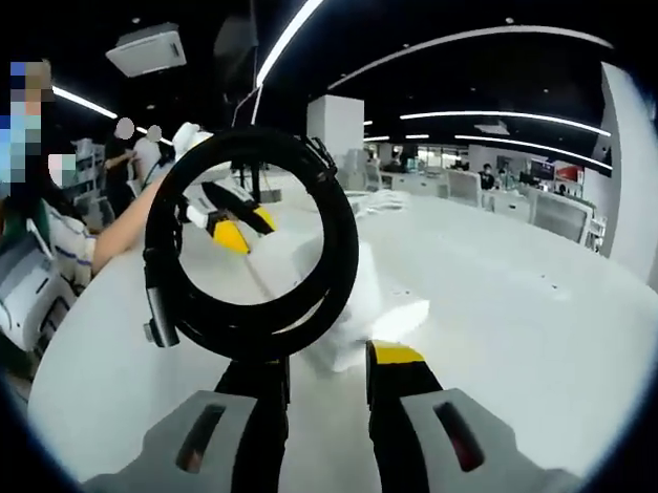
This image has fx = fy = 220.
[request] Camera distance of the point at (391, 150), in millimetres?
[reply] roughly 4971 millimetres
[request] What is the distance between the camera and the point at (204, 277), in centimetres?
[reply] roughly 23.1 centimetres
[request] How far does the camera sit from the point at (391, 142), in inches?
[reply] roughly 202.5 inches
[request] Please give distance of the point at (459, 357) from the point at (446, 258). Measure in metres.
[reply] roughly 0.192 metres
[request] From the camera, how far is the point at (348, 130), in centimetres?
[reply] roughly 429.2 centimetres
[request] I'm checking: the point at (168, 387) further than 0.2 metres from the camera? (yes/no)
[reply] no
